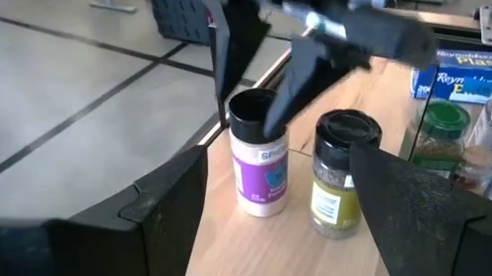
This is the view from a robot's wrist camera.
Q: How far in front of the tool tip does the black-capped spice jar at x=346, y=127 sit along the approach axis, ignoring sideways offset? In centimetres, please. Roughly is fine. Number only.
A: 10
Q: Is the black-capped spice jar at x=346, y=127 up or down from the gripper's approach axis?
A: down
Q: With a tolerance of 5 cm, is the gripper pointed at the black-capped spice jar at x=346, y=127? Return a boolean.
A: False
